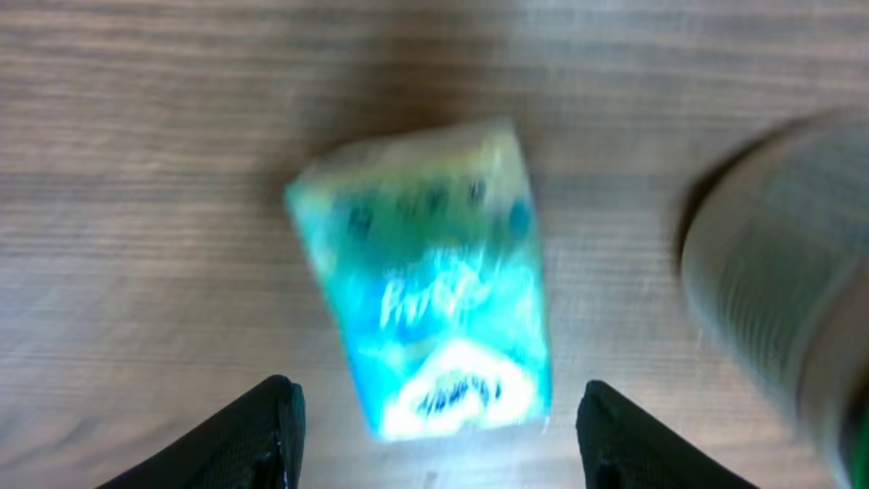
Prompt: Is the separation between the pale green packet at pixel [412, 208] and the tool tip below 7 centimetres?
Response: Yep

